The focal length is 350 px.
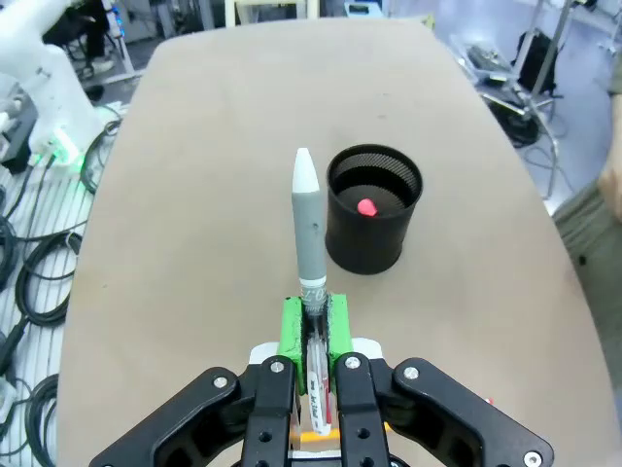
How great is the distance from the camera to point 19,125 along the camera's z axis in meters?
0.656

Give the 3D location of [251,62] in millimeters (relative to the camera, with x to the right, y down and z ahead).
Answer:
(-106, -314, 558)

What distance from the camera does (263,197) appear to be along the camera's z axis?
0.396 meters

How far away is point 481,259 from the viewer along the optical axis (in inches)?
13.68

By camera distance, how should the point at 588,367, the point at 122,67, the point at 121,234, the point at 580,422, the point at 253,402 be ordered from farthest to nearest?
the point at 122,67
the point at 121,234
the point at 588,367
the point at 580,422
the point at 253,402

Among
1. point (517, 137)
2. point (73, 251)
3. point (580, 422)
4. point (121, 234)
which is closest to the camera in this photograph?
point (580, 422)

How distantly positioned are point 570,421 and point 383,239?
26.8 cm

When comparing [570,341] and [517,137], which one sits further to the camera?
[517,137]

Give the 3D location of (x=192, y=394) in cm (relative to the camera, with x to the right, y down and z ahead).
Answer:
(-3.2, 4.1, 8.6)

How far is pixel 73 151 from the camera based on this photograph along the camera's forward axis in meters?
0.612

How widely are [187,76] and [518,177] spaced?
0.552 metres

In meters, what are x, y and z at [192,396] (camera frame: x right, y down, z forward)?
(-0.032, 0.042, 0.085)

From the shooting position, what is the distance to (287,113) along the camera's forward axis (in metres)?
0.474

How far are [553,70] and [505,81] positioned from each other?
0.351 m

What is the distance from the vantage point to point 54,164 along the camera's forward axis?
2.018 feet

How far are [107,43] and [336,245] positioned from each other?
8.891 feet

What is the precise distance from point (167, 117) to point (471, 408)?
53.9cm

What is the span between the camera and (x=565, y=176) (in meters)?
1.572

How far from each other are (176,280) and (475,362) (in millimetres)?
304

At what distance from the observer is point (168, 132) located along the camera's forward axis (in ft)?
1.524

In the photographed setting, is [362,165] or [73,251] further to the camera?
[73,251]

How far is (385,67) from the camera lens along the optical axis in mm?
542

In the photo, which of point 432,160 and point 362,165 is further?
point 432,160
